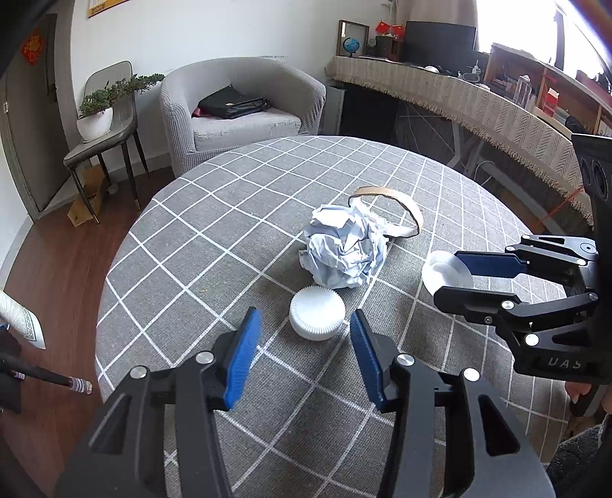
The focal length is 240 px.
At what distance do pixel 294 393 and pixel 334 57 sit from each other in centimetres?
176.7

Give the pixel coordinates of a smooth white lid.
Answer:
[445, 271]

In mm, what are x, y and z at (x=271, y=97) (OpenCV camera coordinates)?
(-171, -812, 1020)

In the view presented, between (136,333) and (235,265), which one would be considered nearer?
(136,333)

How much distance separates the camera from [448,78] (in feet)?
1.941

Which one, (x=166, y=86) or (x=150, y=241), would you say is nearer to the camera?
(x=150, y=241)

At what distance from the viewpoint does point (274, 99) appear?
3.308 ft

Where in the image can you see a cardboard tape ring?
[386,211]

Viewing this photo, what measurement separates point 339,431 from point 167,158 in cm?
164.9

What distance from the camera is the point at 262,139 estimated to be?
0.902 m

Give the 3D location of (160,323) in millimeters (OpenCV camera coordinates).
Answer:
(-86, 42, 118)

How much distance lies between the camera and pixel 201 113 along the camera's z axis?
3.213 ft

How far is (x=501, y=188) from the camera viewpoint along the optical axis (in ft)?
2.495

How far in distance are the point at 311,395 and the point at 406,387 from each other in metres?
0.055

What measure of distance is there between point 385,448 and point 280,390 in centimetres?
6.3

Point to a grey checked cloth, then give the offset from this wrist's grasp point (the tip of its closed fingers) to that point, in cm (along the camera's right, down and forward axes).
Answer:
(191, 238), offset (-8.7, -4.7, 3.6)

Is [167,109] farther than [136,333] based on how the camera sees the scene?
Yes

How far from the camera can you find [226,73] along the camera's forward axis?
99.1 cm

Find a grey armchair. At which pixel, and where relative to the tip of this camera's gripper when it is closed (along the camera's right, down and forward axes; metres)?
(244, 111), offset (-0.276, -0.699, 0.802)

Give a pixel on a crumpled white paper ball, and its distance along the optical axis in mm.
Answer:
(344, 249), 124 mm

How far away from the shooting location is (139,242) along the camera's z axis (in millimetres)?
157

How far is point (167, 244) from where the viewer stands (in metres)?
0.160

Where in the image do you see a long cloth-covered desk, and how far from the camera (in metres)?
(477,100), 0.523 metres
